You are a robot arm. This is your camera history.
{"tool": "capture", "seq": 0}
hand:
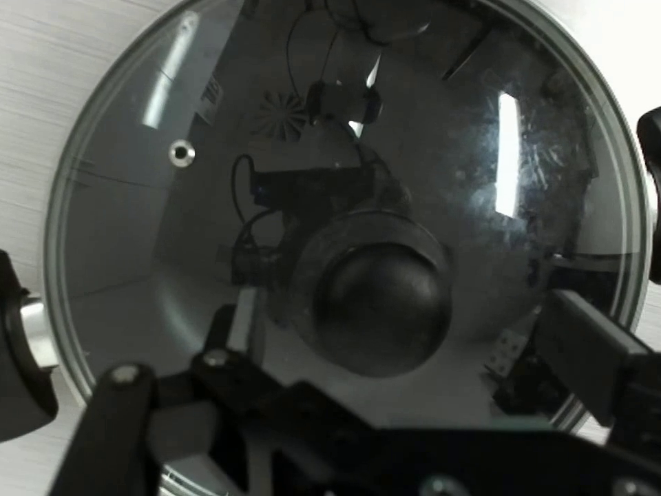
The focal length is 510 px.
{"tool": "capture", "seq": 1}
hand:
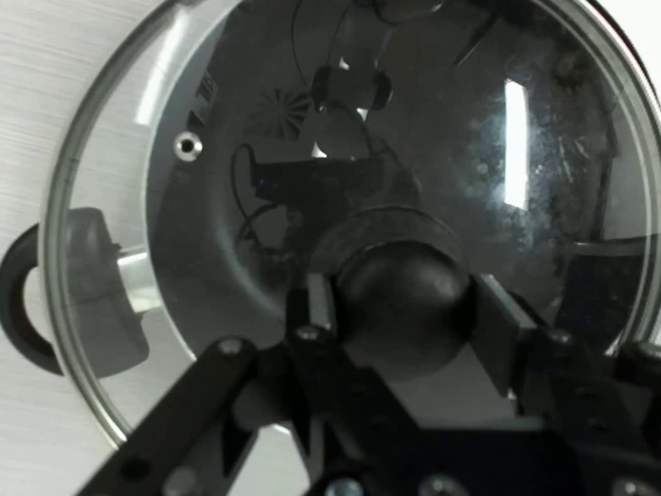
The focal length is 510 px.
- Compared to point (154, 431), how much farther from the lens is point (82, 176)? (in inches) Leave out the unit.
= 4.2
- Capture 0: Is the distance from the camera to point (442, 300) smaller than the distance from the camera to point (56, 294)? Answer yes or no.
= yes
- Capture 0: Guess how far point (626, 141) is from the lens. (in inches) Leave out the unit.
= 8.5
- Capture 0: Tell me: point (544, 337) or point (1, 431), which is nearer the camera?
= point (544, 337)
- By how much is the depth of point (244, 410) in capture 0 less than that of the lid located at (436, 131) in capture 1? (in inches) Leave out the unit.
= 4.0
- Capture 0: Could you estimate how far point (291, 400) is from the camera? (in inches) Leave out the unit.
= 3.7
